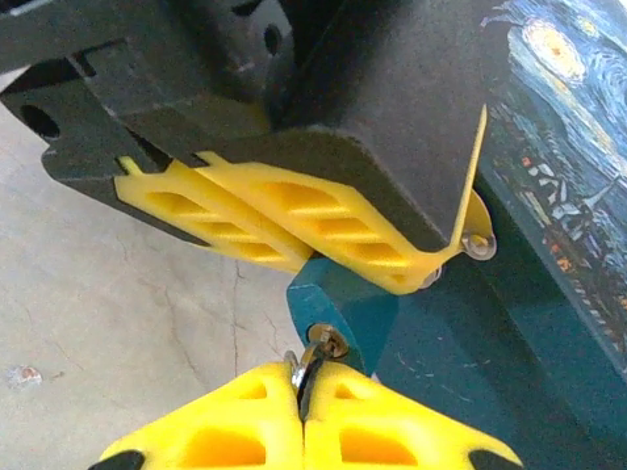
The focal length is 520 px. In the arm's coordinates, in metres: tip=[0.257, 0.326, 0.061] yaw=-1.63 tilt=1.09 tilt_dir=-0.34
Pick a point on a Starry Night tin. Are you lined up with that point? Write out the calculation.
Starry Night tin: pixel (592, 146)
Spot straight below the gripper: (212, 432)
Error right in the picture ≈ 0.068 m
Error up in the picture ≈ 0.061 m
Picture right, in the arm's axes = (cos(yaw), sin(yaw)) = (cos(-1.63), sin(-1.63)) = (-0.059, -0.998)
Picture up, in the arm's axes = (-sin(yaw), cos(yaw)) = (0.998, -0.059)
Move = error right · picture right + error up · picture up = 0.068 · (-0.059, -0.998) + 0.061 · (0.998, -0.059) = (0.057, -0.071) m
Goal = tip + move = (0.257, 0.326) + (0.057, -0.071) = (0.314, 0.255) m
Length of the move = √(0.057² + (-0.071)²) = 0.091 m
Lined up (within 0.02 m)? 0.091 ≥ 0.02, so no
